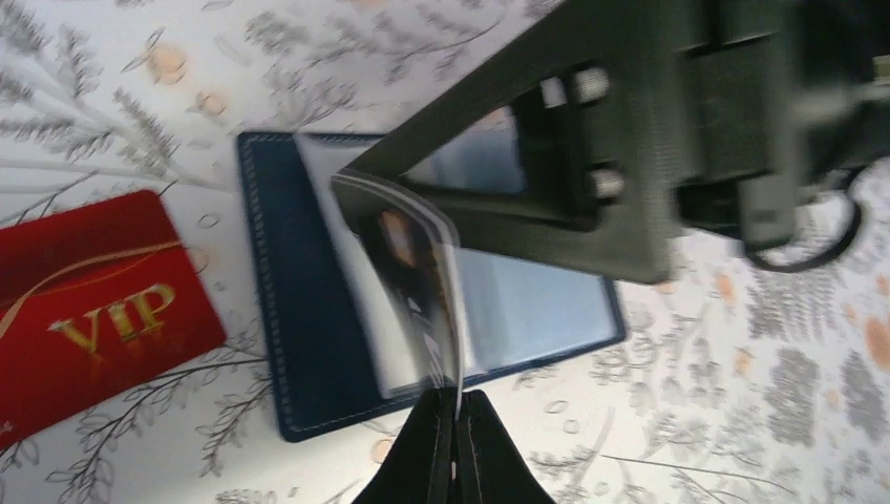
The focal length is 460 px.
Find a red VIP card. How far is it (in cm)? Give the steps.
Position in the image: (109, 319)
Edge pixels: (33, 222), (114, 394)
Size in pixels = sqrt((114 - 33)^2 + (394 - 222)^2) = 190 px
True size: about 5.3 cm
Distance = focal length * true size / size in pixels = 460 * 5.3 / 190 = 12.8 cm
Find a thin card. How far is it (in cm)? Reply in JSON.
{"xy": [406, 233], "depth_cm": 11.4}
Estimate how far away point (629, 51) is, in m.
0.09
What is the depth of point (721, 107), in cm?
9.3
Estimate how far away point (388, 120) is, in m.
0.19
